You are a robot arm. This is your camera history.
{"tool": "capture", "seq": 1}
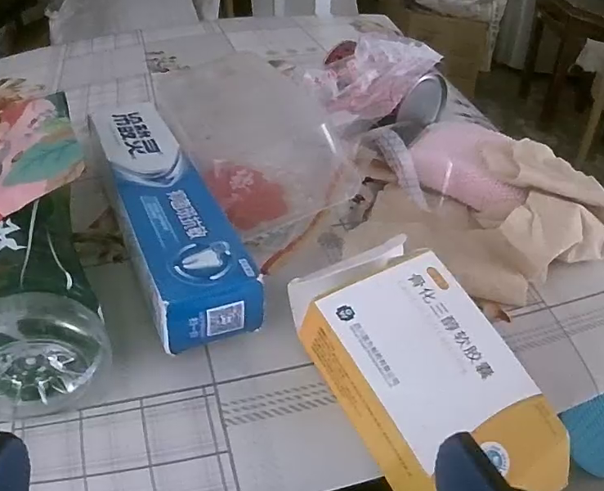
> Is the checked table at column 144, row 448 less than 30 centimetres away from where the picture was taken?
Yep.
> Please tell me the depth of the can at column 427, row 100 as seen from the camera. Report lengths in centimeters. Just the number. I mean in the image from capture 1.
39.4
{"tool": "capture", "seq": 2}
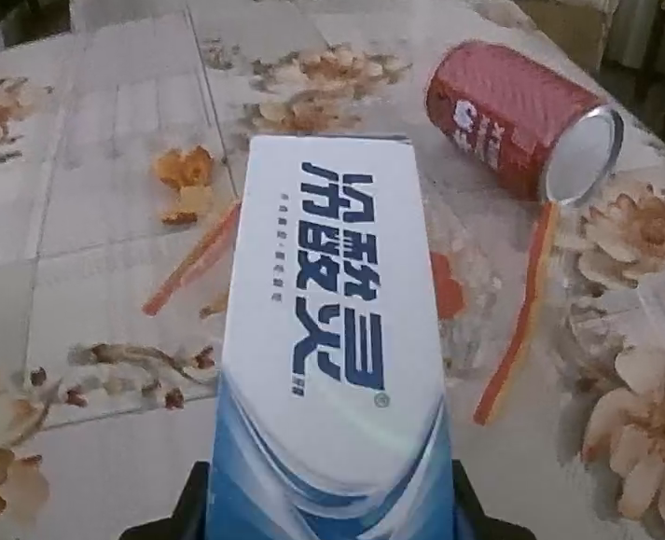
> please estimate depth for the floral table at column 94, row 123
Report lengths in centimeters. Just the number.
34.9
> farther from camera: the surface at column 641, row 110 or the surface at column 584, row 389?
surface at column 641, row 110
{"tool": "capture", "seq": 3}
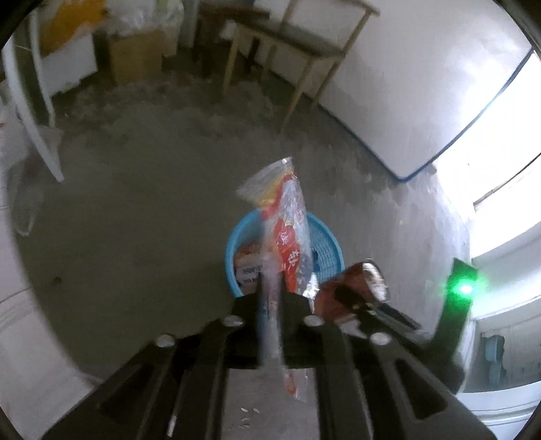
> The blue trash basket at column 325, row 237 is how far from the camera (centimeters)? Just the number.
47.5
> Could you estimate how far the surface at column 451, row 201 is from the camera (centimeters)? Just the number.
132.6
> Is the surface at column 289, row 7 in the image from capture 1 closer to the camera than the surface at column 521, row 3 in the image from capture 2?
Nope.
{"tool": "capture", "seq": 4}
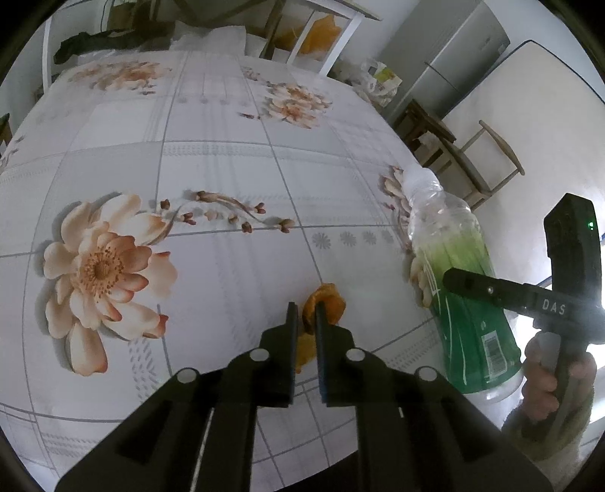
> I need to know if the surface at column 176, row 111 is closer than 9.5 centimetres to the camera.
Nope.
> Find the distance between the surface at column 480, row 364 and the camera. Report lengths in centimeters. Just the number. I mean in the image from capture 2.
21.0
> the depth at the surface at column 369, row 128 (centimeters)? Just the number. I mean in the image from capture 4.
34.0
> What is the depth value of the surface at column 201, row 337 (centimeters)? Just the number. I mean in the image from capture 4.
10.6
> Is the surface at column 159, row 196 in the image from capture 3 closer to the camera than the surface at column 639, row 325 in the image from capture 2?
Nope.
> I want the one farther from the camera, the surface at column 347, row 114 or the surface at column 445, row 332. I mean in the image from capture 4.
surface at column 347, row 114
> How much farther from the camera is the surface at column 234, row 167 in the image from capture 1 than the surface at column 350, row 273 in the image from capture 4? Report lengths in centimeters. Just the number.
13.8
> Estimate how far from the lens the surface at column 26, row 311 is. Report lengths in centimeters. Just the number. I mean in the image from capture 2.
22.6
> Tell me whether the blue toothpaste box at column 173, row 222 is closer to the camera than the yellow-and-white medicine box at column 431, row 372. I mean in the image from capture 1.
Nope.
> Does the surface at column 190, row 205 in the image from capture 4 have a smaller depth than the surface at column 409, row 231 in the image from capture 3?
Yep.
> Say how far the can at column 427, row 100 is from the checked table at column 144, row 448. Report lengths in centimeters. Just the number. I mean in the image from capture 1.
33.2
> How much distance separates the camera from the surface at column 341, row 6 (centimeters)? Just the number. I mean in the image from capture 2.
52.7
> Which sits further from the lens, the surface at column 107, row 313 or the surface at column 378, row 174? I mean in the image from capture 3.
surface at column 378, row 174
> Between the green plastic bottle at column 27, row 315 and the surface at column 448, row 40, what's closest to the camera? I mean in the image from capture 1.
green plastic bottle at column 27, row 315
